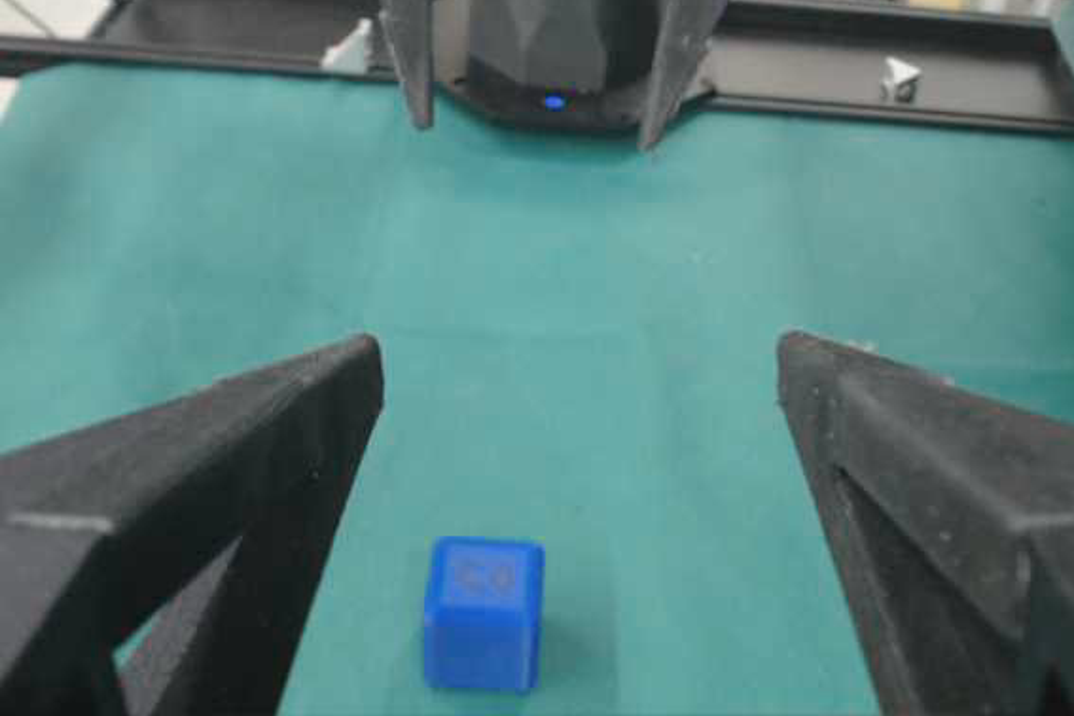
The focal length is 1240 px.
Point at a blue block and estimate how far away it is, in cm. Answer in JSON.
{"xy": [485, 582], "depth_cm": 41.3}
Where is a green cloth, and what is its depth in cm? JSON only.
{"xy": [578, 302], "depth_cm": 60.6}
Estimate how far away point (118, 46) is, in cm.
72.9
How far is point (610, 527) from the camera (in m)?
0.499
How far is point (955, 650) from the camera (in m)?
0.118
